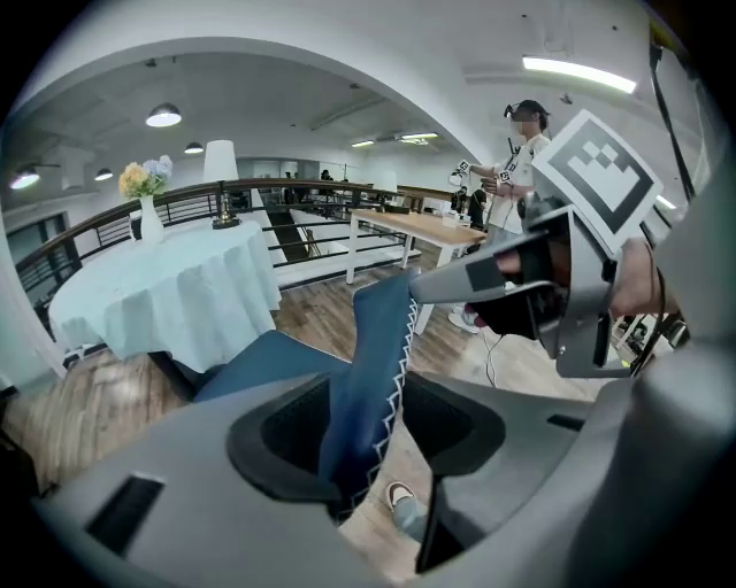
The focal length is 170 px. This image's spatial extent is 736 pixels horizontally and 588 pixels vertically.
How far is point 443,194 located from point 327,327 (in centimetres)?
546.9

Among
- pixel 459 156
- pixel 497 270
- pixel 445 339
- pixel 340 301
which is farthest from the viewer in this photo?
pixel 459 156

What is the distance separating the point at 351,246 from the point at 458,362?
1326 millimetres

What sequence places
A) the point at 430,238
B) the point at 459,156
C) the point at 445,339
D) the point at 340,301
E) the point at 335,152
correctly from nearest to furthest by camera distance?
the point at 430,238 < the point at 445,339 < the point at 340,301 < the point at 459,156 < the point at 335,152

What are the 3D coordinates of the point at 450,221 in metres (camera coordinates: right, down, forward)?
(0.666, -0.541, 1.234)

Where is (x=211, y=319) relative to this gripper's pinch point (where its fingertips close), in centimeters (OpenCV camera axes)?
(-45.6, 3.4, 29.5)

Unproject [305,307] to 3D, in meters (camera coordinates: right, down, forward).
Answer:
(-0.502, 0.146, 1.411)

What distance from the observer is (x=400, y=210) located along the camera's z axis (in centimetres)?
160.4

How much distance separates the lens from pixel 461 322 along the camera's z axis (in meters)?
1.377

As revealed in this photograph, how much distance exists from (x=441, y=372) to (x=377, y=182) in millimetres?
1528

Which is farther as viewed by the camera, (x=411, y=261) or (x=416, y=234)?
(x=411, y=261)

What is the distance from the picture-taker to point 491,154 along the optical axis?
3.189m

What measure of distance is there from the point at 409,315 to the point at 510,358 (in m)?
1.551

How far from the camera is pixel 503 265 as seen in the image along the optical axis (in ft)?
0.294

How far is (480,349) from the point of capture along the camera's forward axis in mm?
1172

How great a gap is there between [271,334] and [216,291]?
0.873 feet

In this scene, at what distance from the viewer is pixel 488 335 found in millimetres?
1308

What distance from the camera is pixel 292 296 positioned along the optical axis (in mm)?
1513

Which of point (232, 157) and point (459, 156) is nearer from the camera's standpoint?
point (232, 157)

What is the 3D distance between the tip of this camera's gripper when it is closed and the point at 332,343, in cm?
108.2

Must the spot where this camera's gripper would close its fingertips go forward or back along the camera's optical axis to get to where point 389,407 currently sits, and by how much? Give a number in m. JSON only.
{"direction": "back", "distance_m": 0.032}

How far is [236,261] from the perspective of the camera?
0.465 metres

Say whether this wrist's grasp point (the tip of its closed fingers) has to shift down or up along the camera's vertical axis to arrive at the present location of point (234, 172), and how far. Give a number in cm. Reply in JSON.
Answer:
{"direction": "up", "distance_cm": 55.8}

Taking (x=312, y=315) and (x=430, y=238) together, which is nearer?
(x=430, y=238)

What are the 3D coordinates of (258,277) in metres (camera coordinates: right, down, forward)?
(-0.407, -0.048, 0.601)

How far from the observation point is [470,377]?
961mm

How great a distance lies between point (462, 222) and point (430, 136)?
3299 millimetres
